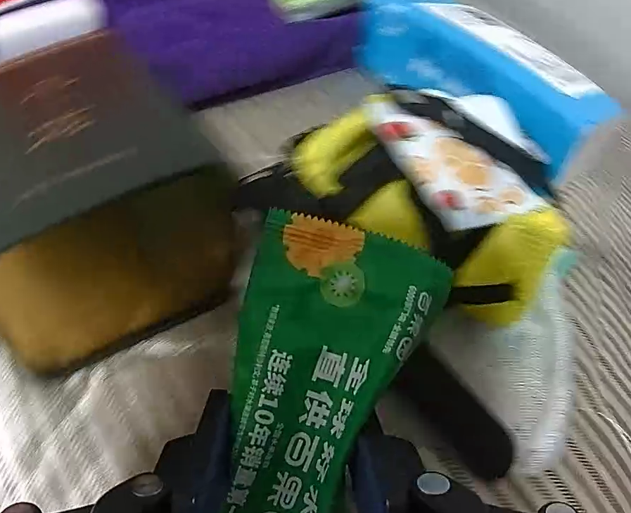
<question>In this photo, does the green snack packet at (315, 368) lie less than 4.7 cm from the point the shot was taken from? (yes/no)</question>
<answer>no</answer>
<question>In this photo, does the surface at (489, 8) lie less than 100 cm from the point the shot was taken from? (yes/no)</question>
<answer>yes</answer>
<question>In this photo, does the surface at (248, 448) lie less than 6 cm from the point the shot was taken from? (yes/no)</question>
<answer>no</answer>
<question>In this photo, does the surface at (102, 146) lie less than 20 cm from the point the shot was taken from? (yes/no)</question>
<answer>yes</answer>
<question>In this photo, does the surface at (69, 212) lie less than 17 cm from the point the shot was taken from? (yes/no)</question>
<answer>yes</answer>
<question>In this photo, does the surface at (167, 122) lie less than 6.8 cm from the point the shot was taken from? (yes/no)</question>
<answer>no</answer>
